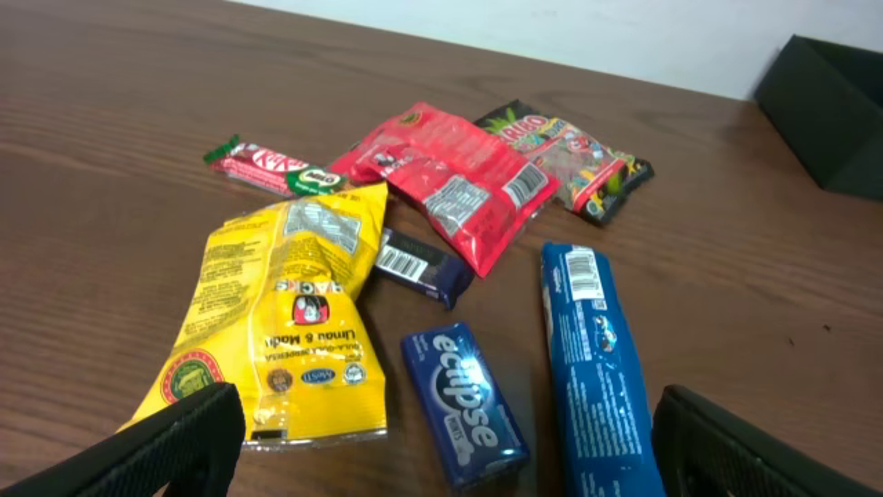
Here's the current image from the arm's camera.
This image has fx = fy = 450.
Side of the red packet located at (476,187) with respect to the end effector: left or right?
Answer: Right.
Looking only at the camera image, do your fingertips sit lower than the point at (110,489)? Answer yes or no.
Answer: No.
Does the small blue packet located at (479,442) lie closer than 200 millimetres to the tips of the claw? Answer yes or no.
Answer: Yes.
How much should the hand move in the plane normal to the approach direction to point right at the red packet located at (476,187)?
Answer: Right by 22 millimetres and down by 27 millimetres.
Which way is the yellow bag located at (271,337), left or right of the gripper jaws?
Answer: Left.
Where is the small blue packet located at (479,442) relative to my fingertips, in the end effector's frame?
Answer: Right by 16 millimetres, down by 96 millimetres and forward by 73 millimetres.
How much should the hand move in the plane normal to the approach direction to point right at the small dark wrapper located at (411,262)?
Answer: Left by 20 millimetres and down by 59 millimetres.
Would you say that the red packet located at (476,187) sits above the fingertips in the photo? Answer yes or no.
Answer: Yes.
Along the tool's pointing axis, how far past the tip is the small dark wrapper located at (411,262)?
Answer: 177 millimetres.
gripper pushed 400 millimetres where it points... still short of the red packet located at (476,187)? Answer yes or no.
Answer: No.
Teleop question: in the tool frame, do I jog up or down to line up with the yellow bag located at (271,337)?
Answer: Down.
